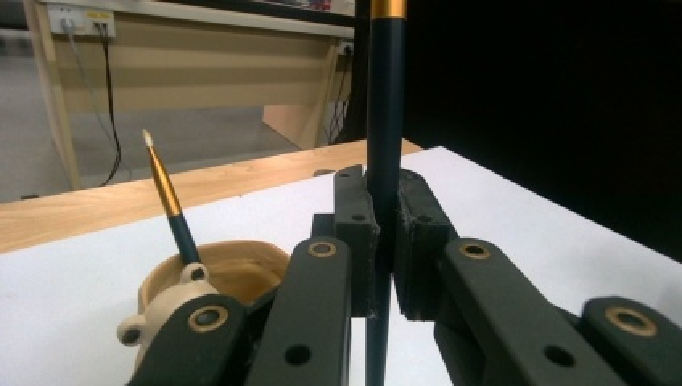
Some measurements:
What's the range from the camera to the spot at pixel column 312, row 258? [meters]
~0.071 m
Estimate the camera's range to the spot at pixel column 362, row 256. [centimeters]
~8.0 cm
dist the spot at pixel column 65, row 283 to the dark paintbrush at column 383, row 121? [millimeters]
~259 mm
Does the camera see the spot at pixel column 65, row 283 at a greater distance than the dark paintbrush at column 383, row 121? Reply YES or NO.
YES
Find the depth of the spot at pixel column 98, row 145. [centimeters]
~169.0 cm
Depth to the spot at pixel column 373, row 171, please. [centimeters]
~9.3 cm
